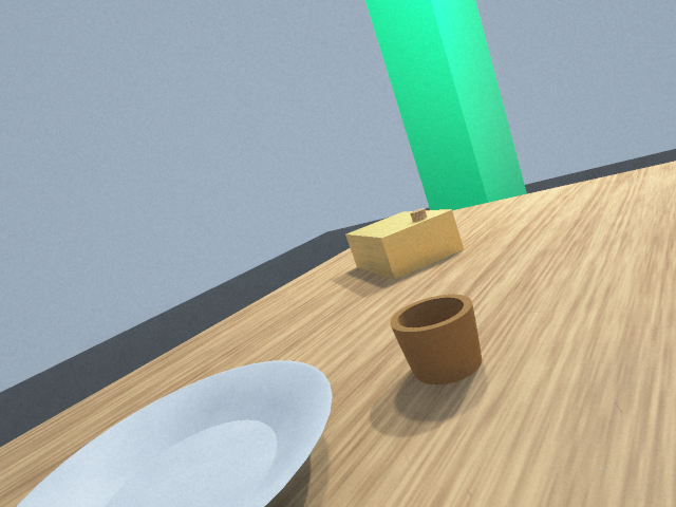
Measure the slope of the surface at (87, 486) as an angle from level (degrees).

31

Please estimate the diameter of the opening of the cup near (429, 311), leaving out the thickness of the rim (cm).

3.9

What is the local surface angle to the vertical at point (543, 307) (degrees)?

90

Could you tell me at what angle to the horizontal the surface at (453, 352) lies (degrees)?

83

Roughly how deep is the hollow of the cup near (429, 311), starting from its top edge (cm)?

3.1

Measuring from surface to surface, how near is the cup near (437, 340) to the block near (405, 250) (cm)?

19.2

